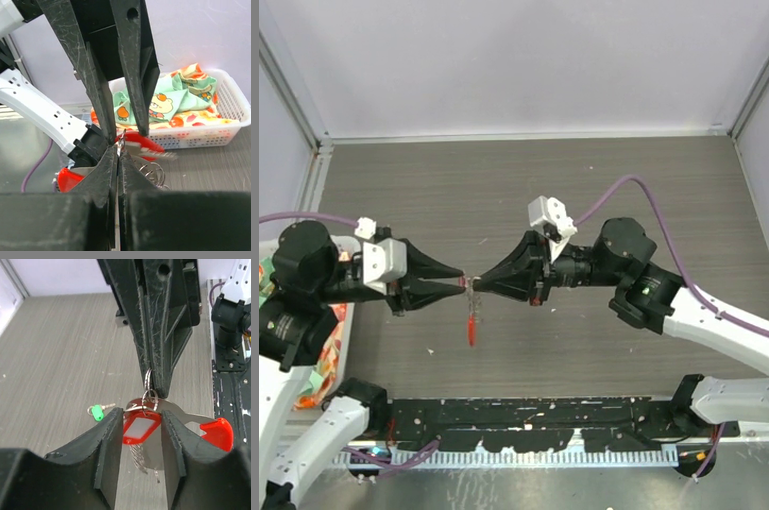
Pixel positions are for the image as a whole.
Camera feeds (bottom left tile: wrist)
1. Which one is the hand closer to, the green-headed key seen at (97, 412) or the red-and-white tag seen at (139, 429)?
The red-and-white tag
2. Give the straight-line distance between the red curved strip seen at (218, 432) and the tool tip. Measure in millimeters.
62 millimeters
